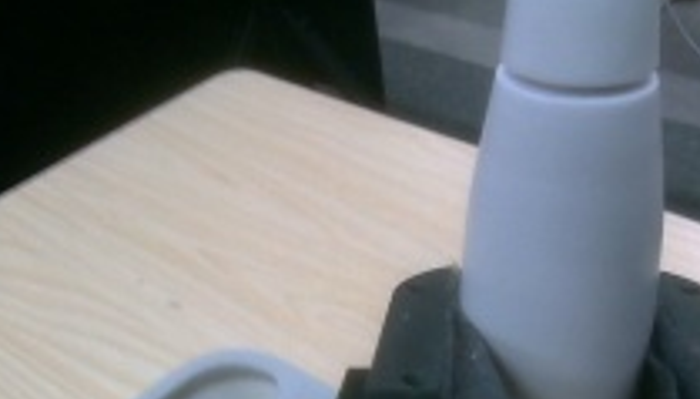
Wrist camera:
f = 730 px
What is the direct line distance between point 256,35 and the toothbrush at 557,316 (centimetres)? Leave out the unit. 127.9
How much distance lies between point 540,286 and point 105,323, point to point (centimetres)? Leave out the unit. 37.1
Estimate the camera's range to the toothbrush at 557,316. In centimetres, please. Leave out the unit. 8.0
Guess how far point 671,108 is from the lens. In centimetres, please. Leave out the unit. 162.3
